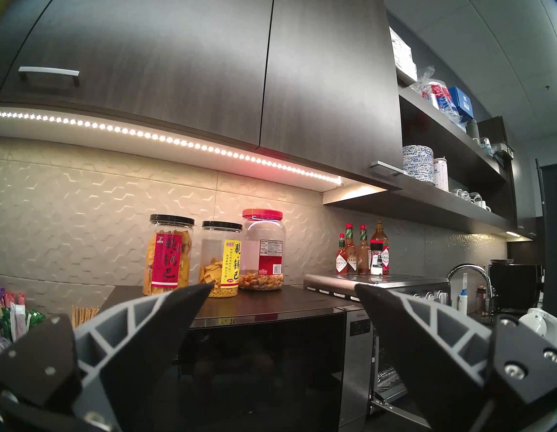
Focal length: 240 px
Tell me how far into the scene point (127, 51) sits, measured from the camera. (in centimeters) 34.6
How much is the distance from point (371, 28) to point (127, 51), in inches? 28.5
